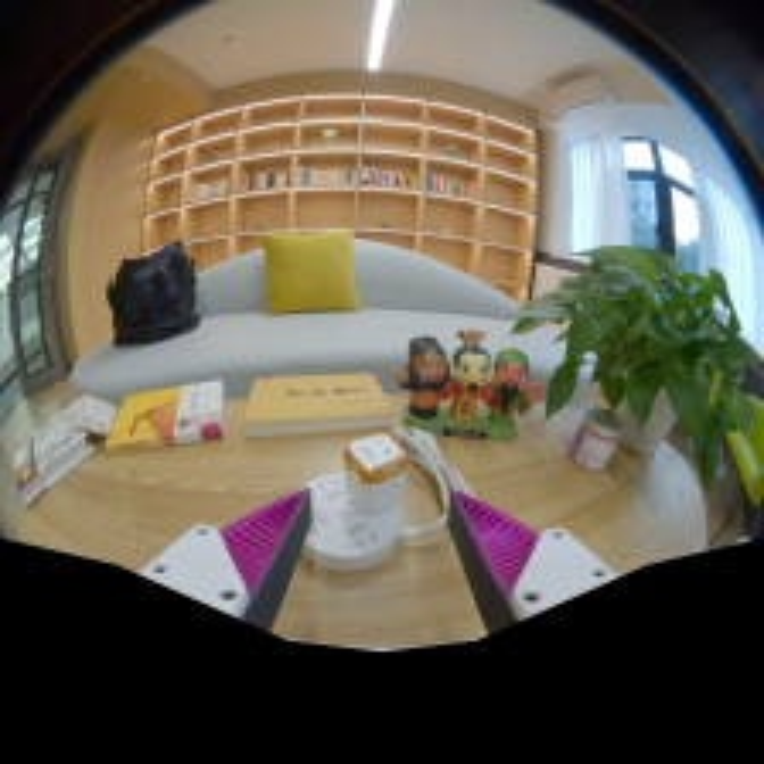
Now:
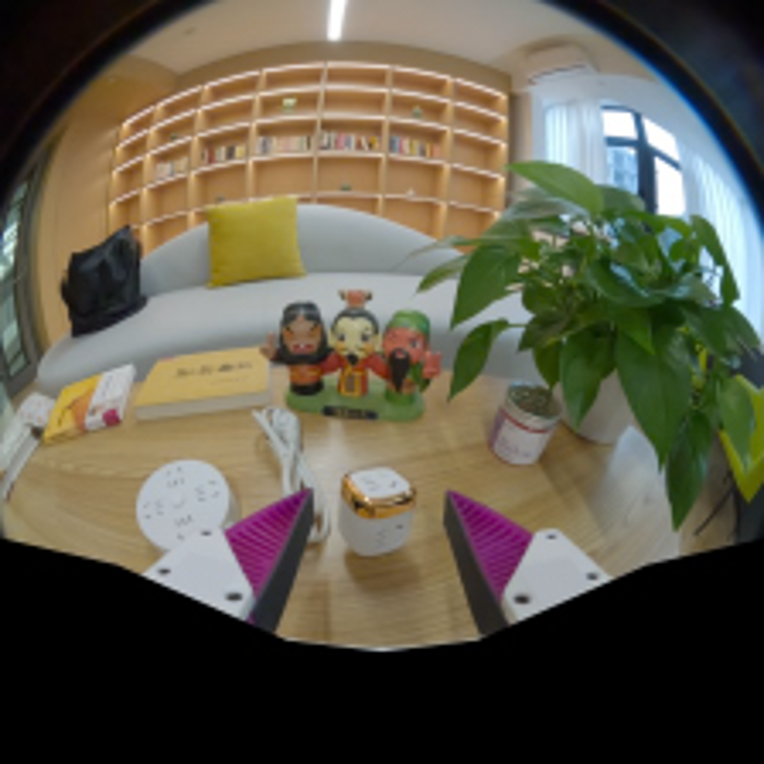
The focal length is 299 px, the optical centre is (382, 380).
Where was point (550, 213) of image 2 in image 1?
[622, 282]
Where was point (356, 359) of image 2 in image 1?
[475, 388]
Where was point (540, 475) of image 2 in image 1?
[608, 476]
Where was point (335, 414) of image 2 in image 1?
[453, 434]
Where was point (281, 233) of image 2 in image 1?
[339, 267]
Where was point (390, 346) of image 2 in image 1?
[502, 377]
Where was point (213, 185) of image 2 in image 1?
[253, 212]
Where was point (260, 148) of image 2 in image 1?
[301, 178]
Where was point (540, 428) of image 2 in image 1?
[610, 438]
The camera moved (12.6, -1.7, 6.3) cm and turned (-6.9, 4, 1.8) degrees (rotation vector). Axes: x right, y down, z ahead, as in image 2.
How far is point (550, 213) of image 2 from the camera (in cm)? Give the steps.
In image 1: (622, 282)
Lens distortion: too large to triangulate
Depth: about 17.5 cm
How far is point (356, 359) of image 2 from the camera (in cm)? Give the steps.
In image 1: (475, 388)
Lens distortion: small
Without the rotation = (475, 388) rotated by (6.9, -4, -1.8) degrees = (453, 350)
Shift in x = 453 - 356 = 97 px
Pixels from centre = 453 - 382 = 71 px
Depth = (focal length * move right - pixels from centre * move ahead) / shift = (299 * 12.6 - 71 * 6.3) / 97 = (3767.4 - 447.3) / 97 = 3320.1 / 97 = 34.2 cm
